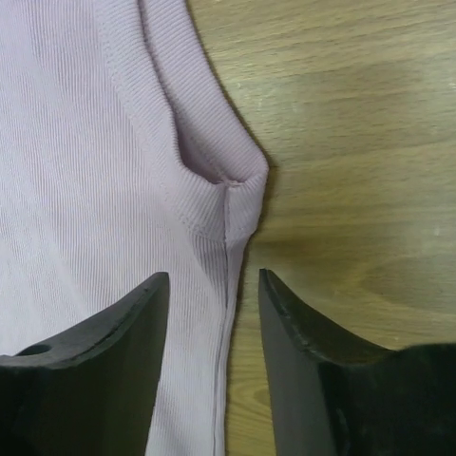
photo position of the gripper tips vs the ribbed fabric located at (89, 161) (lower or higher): lower
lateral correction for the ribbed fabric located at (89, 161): left
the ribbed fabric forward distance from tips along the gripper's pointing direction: 0.067 m
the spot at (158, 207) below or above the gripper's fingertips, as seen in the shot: above
